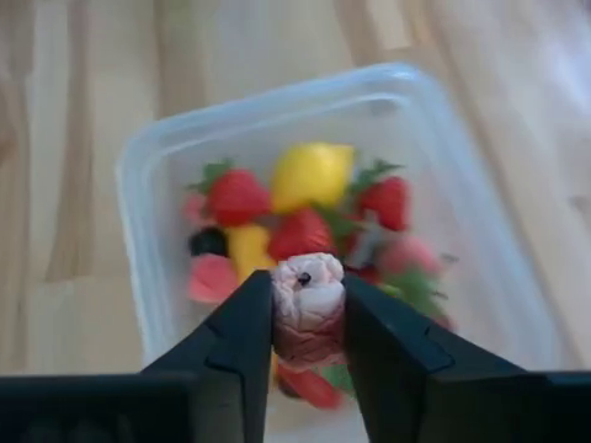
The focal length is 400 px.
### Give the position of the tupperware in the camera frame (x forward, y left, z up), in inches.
(8.3, 2.6, 0.6)

